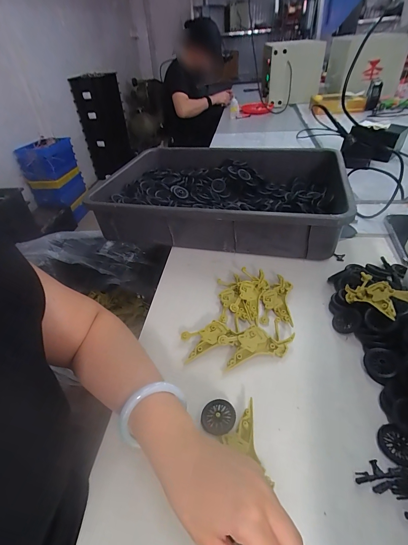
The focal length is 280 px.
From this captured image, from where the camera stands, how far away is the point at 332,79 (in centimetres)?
186.2

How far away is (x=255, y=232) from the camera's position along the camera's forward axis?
48.8 cm

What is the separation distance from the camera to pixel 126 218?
54.7 centimetres

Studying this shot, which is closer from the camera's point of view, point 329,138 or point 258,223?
point 258,223

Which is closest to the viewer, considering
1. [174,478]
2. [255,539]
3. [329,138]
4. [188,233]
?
[255,539]

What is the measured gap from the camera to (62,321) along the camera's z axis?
0.286 m

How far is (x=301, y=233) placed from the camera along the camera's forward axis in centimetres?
46.4

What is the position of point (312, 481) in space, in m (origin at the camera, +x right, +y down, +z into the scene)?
(0.103, 0.200, 0.267)

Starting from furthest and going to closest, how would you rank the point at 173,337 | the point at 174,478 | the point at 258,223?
the point at 258,223 → the point at 173,337 → the point at 174,478

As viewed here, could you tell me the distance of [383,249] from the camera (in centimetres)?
51.3

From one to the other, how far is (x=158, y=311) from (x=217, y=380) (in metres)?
0.146

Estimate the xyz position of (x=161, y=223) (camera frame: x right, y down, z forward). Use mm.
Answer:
(-81, -94, 533)

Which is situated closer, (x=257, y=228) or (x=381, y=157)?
(x=257, y=228)

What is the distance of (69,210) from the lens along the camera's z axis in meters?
2.133

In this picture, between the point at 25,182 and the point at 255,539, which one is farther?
the point at 25,182

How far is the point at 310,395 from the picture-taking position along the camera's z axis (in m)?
0.332

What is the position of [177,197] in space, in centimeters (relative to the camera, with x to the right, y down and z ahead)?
(-5.9, -16.7, 63.0)

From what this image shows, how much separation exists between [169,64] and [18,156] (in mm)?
1126

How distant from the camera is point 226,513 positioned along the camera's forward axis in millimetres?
193

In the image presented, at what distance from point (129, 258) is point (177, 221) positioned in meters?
0.352

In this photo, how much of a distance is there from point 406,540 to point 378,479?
0.042m

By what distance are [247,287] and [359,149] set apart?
63.7 centimetres

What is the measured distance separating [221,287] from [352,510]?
1.015ft
